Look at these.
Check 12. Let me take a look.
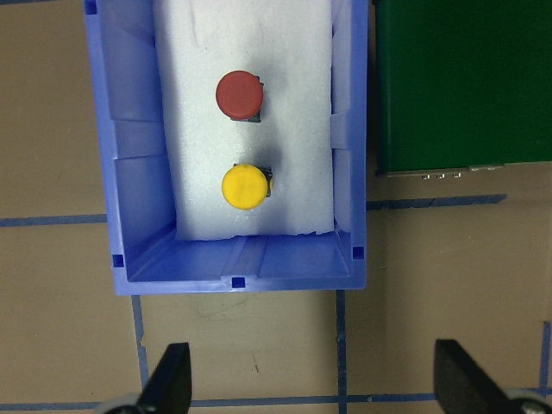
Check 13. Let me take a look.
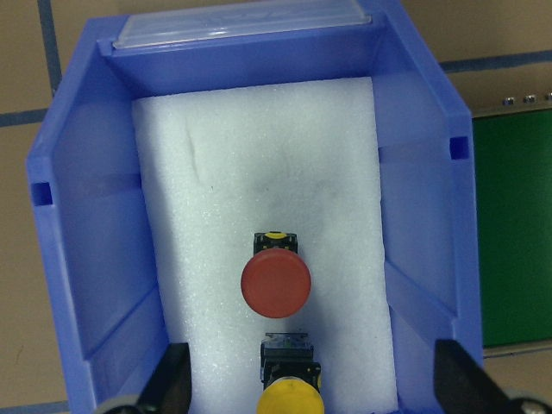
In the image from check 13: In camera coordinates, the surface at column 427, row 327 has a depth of 230 millimeters.
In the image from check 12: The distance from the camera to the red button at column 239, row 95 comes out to 317 millimeters.
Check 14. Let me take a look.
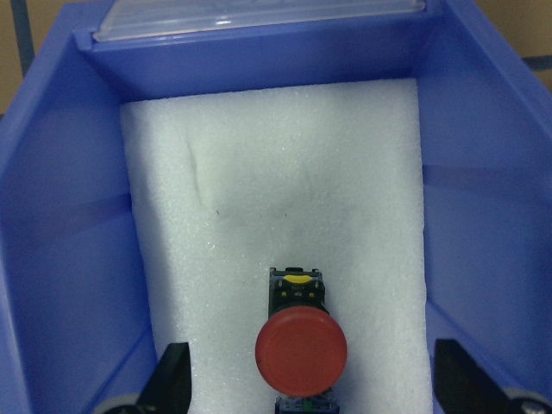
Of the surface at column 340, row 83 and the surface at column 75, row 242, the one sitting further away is the surface at column 340, row 83.
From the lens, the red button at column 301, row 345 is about 166 millimeters away.
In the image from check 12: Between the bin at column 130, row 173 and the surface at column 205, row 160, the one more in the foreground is the bin at column 130, row 173.
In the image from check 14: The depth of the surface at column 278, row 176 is 232 millimeters.
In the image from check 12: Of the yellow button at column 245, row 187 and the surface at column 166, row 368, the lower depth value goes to the surface at column 166, row 368.
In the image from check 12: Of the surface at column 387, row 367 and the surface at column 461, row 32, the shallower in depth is the surface at column 461, row 32.
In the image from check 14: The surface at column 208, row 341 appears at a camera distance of 243 millimeters.
